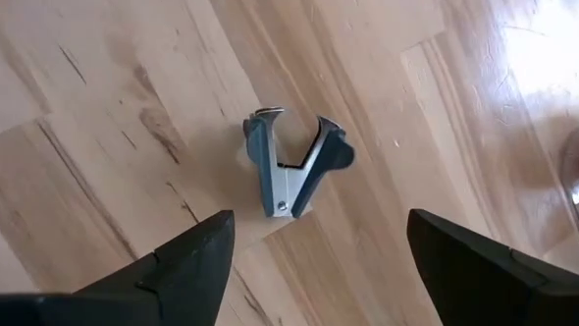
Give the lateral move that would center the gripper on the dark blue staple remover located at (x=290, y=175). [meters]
Left by 0.013 m.
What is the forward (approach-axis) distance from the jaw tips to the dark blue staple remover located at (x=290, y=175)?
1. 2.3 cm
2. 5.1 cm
2. 5.1 cm
